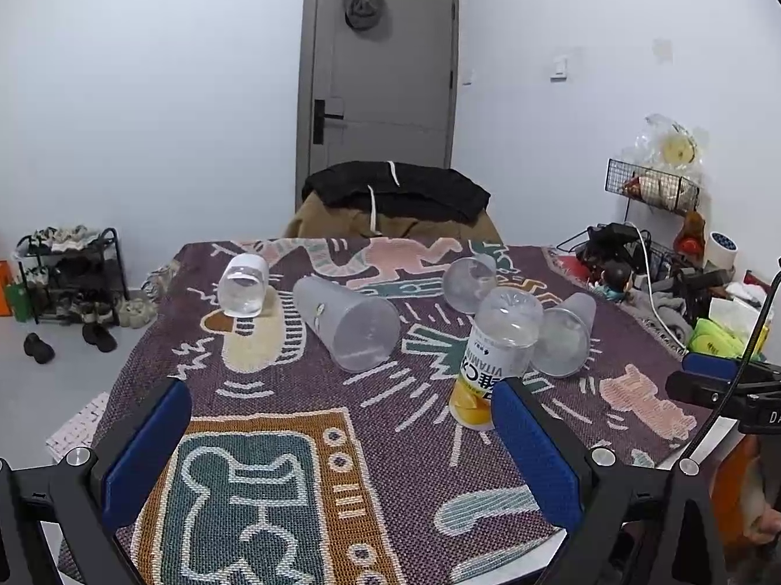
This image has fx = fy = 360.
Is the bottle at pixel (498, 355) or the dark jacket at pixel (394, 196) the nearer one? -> Should be the bottle.
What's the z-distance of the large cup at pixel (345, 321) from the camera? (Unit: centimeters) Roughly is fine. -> Looks like 35 centimeters.
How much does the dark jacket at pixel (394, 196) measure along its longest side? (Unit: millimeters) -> around 466 millimeters
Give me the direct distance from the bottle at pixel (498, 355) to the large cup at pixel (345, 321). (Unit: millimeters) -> 151 millimeters or so.
